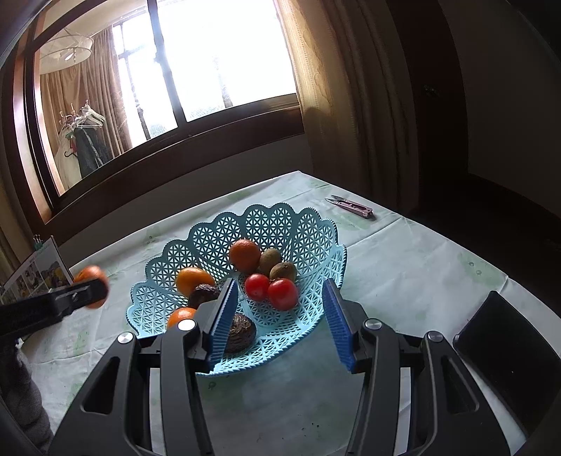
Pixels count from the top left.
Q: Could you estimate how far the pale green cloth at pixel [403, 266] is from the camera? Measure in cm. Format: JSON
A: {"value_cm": 19.9}
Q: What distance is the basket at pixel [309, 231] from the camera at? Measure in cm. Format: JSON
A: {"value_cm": 23.1}
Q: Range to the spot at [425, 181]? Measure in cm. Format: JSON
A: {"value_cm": 120.8}
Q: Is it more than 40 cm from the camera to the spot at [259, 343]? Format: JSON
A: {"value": false}
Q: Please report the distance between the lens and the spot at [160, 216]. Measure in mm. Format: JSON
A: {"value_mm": 699}
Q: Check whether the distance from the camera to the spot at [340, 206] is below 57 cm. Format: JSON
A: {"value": true}
